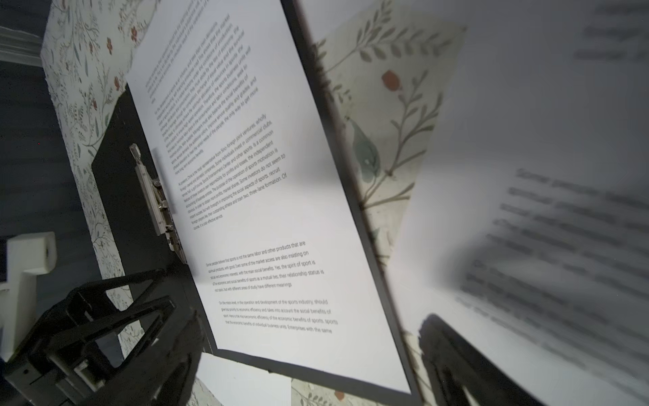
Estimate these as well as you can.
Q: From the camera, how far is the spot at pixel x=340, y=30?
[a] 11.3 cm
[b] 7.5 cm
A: a
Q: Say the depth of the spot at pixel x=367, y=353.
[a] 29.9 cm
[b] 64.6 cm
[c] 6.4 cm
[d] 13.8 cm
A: d
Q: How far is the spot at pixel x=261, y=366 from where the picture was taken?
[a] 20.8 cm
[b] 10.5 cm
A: a
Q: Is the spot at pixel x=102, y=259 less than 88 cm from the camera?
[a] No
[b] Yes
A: b
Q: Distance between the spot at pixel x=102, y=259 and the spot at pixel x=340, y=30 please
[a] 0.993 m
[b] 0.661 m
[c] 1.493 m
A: b
